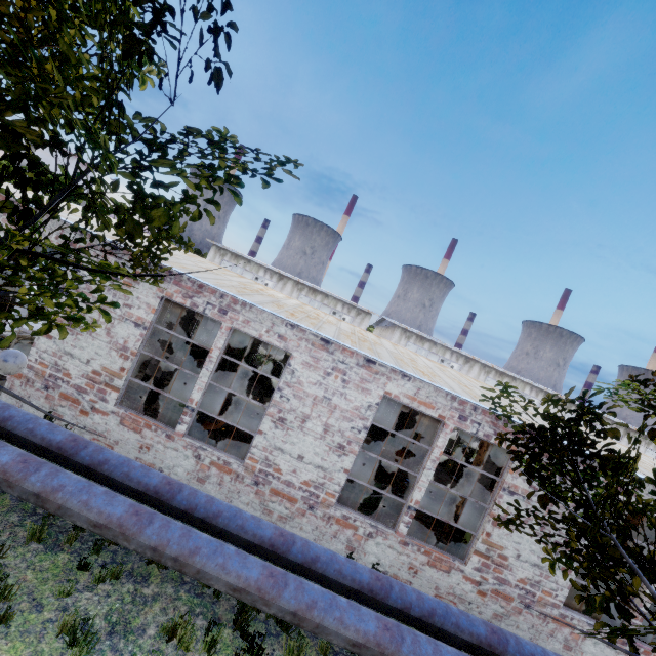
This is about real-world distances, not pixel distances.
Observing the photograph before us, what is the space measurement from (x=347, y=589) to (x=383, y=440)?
39.2ft

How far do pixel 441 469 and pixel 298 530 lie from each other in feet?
46.3

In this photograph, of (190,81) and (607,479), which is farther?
(607,479)

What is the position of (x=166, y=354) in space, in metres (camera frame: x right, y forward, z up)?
(-5.68, 11.54, -0.92)

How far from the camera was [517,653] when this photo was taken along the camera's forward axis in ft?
19.9

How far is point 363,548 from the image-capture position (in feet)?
27.6

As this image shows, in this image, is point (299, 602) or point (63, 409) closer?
point (299, 602)

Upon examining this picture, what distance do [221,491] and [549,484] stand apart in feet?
24.8

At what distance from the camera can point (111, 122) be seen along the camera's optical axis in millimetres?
3221

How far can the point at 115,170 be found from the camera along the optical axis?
2260mm

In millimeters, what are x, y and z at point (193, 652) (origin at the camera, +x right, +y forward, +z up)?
(-1992, 4848, -4795)

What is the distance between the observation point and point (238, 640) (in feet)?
17.6

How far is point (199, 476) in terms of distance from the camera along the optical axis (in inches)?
333

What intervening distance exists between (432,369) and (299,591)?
752 cm

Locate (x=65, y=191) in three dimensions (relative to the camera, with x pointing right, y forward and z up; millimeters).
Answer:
(-2483, 3098, 1292)

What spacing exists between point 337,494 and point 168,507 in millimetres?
4052

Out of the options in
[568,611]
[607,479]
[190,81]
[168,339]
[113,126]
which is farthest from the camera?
[168,339]

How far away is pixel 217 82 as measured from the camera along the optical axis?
3.01 m

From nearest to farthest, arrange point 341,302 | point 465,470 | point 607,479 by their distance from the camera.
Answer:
point 607,479 < point 465,470 < point 341,302

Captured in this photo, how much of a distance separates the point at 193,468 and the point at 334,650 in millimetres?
4925

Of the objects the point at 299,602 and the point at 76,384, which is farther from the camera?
the point at 76,384

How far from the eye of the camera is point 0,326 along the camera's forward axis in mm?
3279

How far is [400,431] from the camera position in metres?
20.6
